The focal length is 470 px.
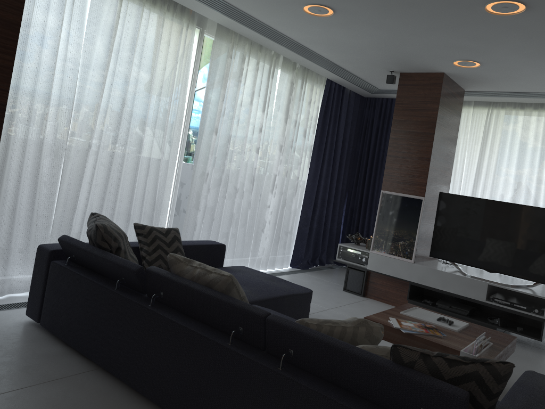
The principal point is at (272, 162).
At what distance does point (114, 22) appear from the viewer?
12.4ft

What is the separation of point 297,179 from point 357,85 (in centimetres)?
155

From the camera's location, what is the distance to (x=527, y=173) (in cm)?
581

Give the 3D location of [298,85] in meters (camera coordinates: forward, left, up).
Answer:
(5.83, -0.33, 0.96)

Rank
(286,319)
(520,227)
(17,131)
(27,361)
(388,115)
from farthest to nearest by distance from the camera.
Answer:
(388,115) > (520,227) > (17,131) > (27,361) > (286,319)

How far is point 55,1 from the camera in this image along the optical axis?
136 inches

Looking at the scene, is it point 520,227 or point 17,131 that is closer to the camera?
point 17,131

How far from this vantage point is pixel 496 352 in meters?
2.88

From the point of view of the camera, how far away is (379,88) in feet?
20.8

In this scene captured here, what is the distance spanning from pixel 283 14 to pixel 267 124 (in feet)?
5.49

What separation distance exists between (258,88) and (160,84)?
131cm

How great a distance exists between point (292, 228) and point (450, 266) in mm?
1962

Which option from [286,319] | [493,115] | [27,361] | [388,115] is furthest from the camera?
[388,115]

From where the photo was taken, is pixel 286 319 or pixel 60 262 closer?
pixel 286 319

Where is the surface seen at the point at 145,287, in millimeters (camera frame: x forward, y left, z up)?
(2514, 679, -667)

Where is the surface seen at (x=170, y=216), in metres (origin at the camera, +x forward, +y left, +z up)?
(4.62, 1.00, -0.53)

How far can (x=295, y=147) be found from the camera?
5.91 meters

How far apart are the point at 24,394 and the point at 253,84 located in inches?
143

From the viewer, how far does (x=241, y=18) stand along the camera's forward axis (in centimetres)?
433

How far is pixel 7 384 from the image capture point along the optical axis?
2.24 m

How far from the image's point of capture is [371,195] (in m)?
6.87

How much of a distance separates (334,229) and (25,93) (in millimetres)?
4626

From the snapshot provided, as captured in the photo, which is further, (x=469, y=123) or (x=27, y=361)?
(x=469, y=123)
